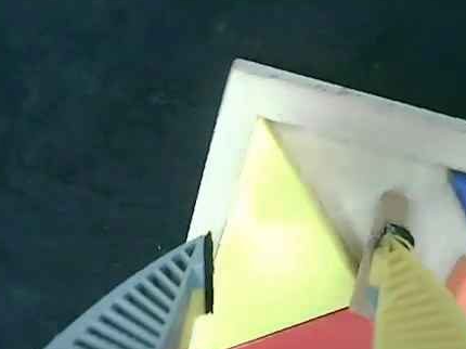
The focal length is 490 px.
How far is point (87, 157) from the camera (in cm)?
13.9
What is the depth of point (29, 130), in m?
0.136
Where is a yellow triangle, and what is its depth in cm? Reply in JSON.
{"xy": [283, 269], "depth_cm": 14.7}
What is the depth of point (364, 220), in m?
0.139
